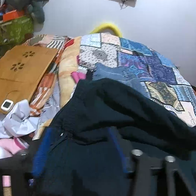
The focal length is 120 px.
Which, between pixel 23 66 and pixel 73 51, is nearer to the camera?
pixel 23 66

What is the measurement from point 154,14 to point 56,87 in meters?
1.493

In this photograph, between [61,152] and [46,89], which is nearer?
[61,152]

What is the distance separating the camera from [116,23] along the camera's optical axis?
1.270 metres

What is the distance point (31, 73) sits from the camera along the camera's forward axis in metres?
0.483

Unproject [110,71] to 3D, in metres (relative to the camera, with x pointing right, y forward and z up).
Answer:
(0.058, 0.515, 0.118)

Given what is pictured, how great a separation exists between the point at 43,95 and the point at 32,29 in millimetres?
1305

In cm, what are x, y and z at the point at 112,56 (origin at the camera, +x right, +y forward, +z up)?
(9.1, 67.5, 24.7)

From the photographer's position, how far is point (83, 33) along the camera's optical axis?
1.395 metres

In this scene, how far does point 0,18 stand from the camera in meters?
0.739

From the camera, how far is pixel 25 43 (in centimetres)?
76.5

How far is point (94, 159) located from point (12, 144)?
294 millimetres

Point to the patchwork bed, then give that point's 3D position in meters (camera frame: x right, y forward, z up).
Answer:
[147,67], at (0.311, 0.682, 0.188)

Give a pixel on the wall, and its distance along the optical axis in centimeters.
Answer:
(79, 3), 108.6 centimeters

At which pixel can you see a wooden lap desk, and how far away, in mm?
[11,76], 438 mm

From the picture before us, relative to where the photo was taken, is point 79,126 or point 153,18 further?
point 153,18

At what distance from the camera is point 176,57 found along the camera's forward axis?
1509mm

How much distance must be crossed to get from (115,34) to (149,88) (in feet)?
3.819

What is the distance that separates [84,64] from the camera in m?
0.545

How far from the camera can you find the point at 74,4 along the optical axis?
1.100 m

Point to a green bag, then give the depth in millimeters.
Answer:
(8,30), 866 millimeters
